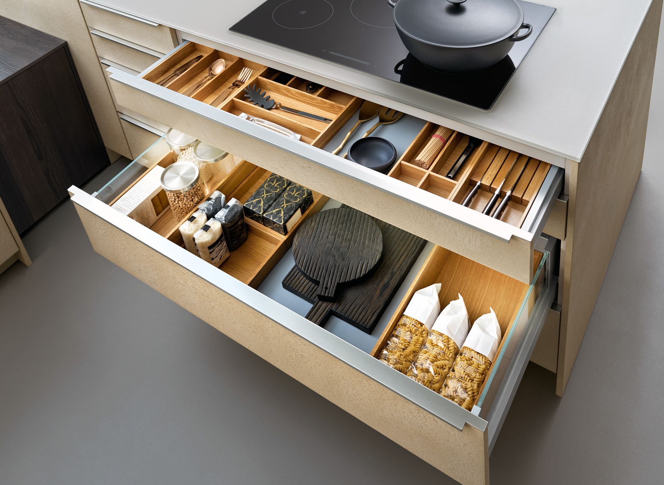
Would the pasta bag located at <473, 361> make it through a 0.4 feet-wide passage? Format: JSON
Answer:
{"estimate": true}
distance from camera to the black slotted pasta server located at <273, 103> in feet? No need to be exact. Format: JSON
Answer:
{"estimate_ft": 7}
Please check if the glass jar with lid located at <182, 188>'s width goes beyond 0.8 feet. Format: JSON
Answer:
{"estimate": false}
